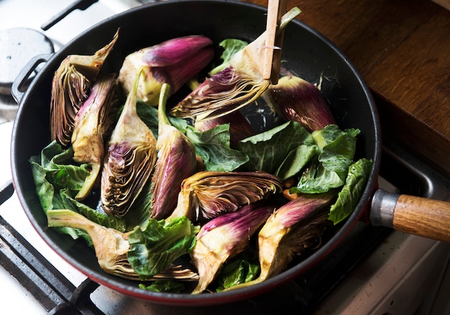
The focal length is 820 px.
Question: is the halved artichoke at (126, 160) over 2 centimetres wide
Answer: yes

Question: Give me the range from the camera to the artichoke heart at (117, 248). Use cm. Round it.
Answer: roughly 58 centimetres

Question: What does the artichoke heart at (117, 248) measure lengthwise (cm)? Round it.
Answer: roughly 11 centimetres

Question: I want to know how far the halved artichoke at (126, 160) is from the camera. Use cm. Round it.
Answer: roughly 62 centimetres

